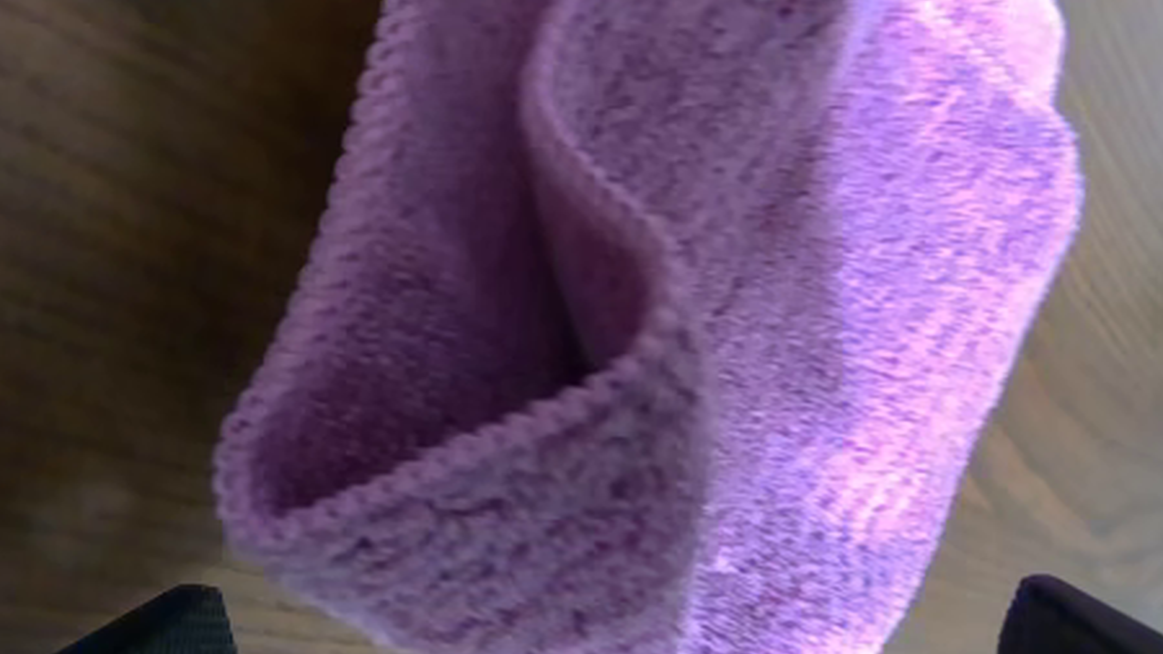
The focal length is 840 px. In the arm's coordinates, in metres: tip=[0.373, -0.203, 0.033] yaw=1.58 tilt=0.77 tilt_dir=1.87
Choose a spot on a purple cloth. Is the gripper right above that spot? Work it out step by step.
Purple cloth: pixel (701, 221)
Where the gripper would land: (592, 621)
Error right in the image ≈ 0.037 m
Error up in the image ≈ 0.041 m
Image right, in the arm's axes = (cos(yaw), sin(yaw)) = (cos(1.58), sin(1.58)) = (-0.009, 1.000)
Image up, in the arm's axes = (-sin(yaw), cos(yaw)) = (-1.000, -0.009)
Move = error right * image right + error up * image up = 0.037 * (-0.009, 1.000) + 0.041 * (-1.000, -0.009) = (-0.041, 0.037) m
Target = tip + move = (0.373, -0.203) + (-0.041, 0.037) = (0.332, -0.166) m
Length of the move = sqrt((-0.041)^2 + 0.037^2) = 0.055 m
Lined up (within 0.02 m)? 0.055 >= 0.02, so no
